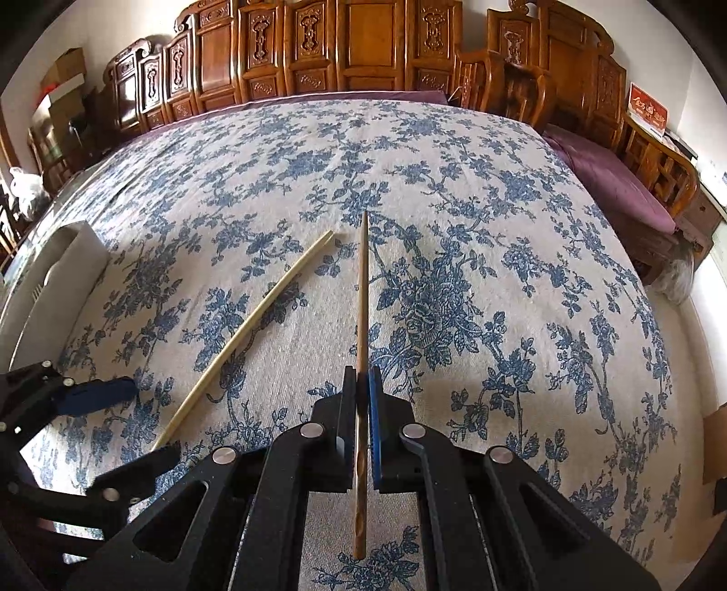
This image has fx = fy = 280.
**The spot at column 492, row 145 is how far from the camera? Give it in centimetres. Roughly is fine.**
31 centimetres.

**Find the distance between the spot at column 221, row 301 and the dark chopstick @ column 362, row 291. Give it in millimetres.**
96 millimetres.

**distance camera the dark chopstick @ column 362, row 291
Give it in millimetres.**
154 millimetres.

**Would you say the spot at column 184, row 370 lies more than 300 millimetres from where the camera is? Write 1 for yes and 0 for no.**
0

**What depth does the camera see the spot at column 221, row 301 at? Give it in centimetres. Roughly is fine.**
17 centimetres.

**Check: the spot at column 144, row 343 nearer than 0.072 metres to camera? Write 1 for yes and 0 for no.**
0

